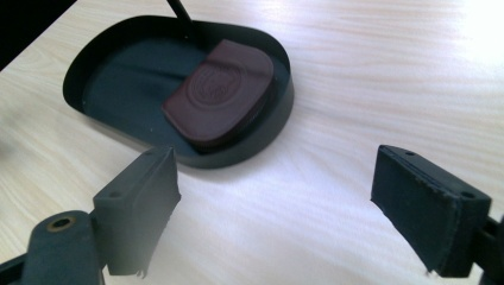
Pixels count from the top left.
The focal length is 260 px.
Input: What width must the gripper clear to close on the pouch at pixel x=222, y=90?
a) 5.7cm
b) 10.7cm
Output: b
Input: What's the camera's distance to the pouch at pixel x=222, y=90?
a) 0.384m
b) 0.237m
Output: b
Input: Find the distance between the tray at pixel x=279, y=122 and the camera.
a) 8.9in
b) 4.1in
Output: a
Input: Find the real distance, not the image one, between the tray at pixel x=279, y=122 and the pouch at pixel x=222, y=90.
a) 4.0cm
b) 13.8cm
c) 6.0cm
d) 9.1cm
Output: c
